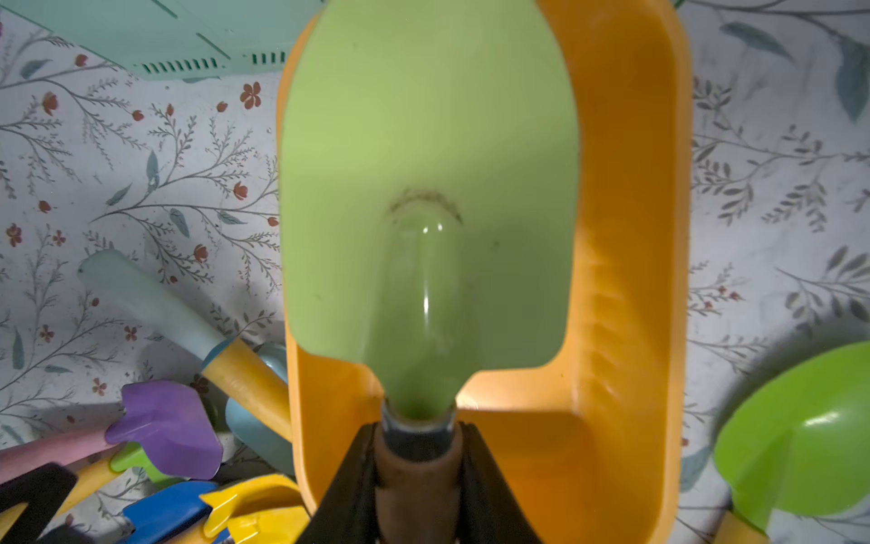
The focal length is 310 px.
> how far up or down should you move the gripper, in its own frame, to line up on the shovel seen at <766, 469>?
8.4 centimeters down
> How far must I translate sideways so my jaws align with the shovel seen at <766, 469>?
19.3 centimeters to the right
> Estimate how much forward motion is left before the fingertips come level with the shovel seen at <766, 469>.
around 4.5 centimeters
